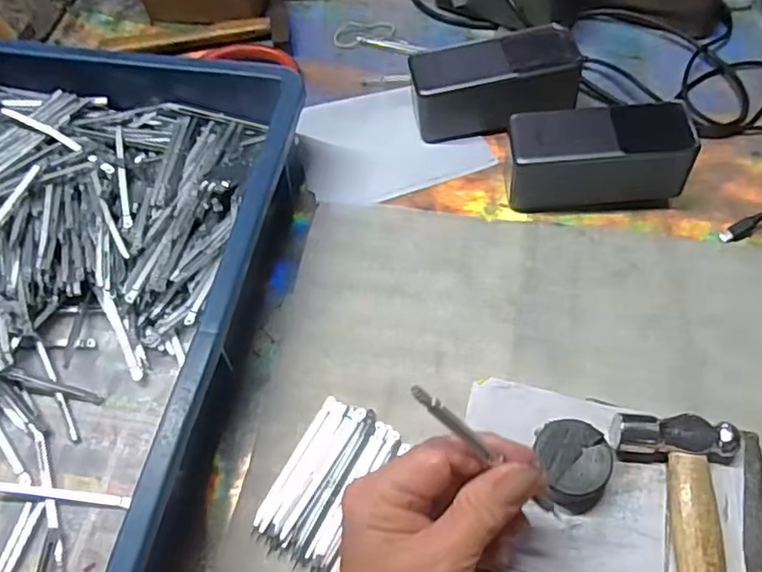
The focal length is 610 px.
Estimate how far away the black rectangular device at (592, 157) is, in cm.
45.8
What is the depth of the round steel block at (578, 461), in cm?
30.7
